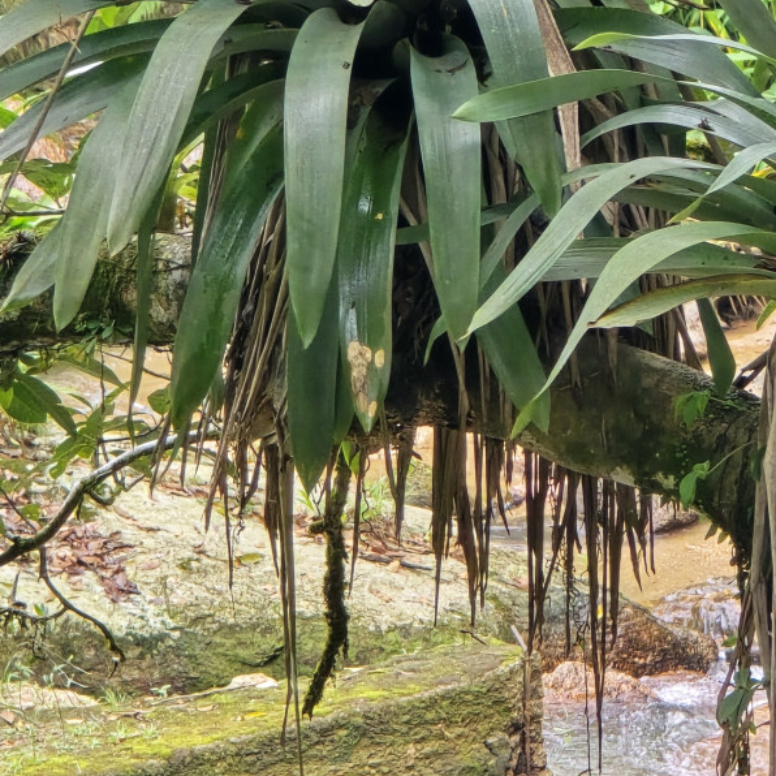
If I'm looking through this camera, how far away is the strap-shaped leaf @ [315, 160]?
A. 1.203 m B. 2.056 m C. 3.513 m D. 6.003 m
B. 2.056 m
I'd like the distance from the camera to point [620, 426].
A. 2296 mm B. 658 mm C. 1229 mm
A. 2296 mm
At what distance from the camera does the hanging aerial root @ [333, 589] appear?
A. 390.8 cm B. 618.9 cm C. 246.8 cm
C. 246.8 cm
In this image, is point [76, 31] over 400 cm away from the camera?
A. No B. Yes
A. No
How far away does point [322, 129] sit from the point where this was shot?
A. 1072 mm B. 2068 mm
B. 2068 mm
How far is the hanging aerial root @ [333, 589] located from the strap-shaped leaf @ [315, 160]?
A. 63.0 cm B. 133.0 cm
A. 63.0 cm
